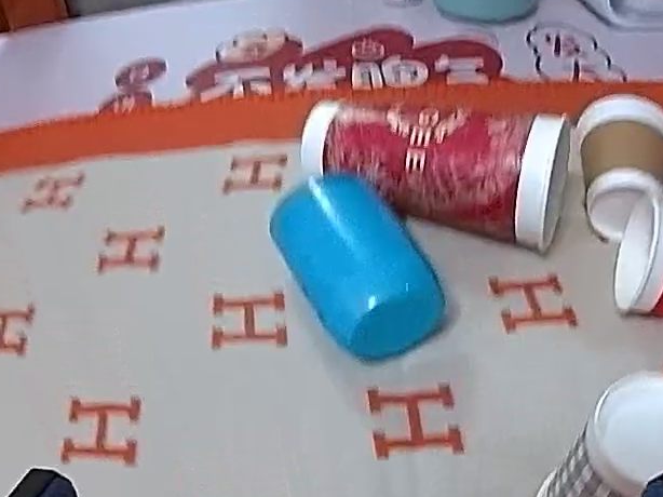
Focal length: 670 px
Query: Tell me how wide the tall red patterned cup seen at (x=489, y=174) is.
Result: 0.072 m
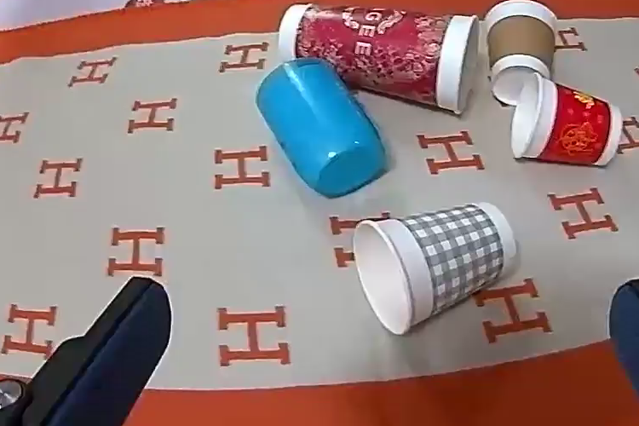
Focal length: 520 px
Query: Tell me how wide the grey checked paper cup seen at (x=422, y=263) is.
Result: 0.060 m
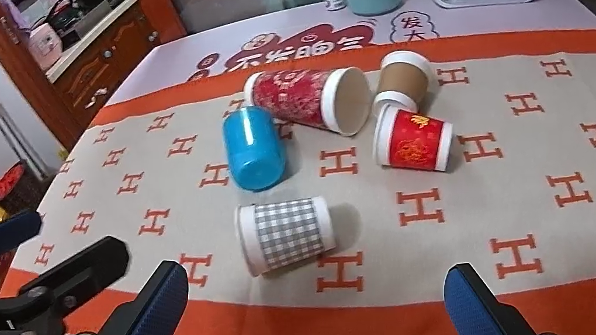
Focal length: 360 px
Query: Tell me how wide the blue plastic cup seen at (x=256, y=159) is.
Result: 0.068 m
